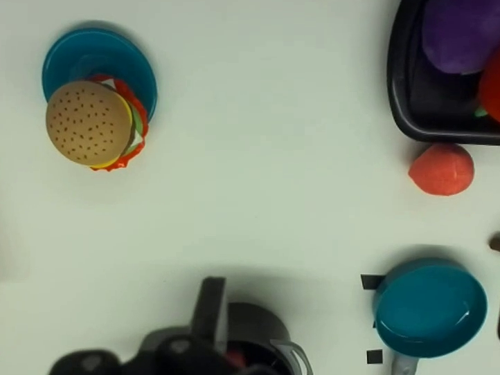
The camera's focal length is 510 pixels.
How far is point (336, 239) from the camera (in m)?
0.52
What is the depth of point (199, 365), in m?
0.11
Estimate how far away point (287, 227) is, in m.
0.51
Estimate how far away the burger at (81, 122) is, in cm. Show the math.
Actual size ≈ 8.2 cm
Opposite edges: (46, 122), (147, 122)
Size in the image = 147 − 46 = 101 px
Depth = focal length × actual size ÷ size in the image = 510 × 8.2 ÷ 101 = 41.4 cm
